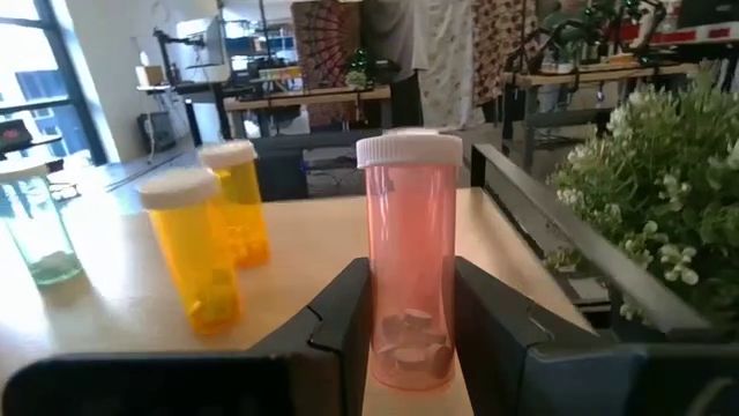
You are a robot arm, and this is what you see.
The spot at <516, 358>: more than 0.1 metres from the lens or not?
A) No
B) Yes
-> A) No
